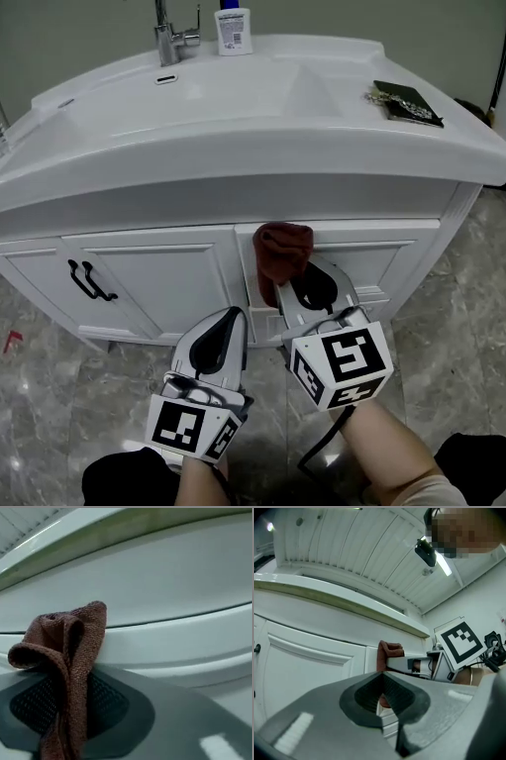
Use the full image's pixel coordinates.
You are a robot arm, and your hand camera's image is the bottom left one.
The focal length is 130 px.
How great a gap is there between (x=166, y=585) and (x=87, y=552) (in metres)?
0.103

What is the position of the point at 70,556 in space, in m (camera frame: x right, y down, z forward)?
(-0.068, -0.100, 0.137)

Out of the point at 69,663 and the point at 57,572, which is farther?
the point at 57,572

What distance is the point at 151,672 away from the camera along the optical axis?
0.109 metres

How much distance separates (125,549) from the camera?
0.129m

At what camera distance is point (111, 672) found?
98mm

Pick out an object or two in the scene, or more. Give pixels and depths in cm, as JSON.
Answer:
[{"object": "cloth", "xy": [65, 676], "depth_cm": 8.8}]

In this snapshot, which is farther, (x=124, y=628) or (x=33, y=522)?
(x=33, y=522)

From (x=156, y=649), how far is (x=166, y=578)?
0.063 metres

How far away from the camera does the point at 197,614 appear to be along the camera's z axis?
11.0 centimetres

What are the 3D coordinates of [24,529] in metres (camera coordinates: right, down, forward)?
(-1.883, -2.058, 1.459)

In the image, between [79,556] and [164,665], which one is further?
[79,556]

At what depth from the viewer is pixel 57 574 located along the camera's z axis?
0.147 meters

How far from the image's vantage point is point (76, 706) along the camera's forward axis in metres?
0.092

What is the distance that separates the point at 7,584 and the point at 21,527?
2879 millimetres

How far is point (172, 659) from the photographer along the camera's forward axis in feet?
0.345

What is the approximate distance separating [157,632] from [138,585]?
0.158 feet

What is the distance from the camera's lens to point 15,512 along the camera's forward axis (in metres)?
1.037
